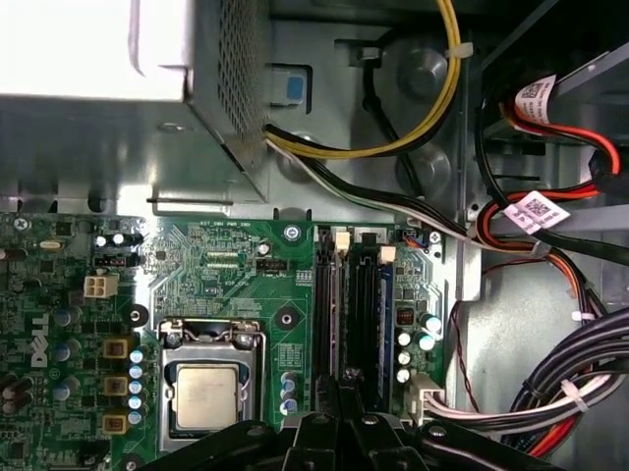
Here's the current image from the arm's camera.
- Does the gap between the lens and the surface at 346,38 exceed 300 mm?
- No.
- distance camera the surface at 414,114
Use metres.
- Approx. 0.211 m.
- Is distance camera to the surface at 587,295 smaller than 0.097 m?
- No.
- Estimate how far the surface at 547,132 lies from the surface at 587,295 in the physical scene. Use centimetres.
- Approx. 7.6 cm.
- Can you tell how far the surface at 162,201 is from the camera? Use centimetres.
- Approx. 19.9 cm.
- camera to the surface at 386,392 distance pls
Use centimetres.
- Approx. 18.2 cm.
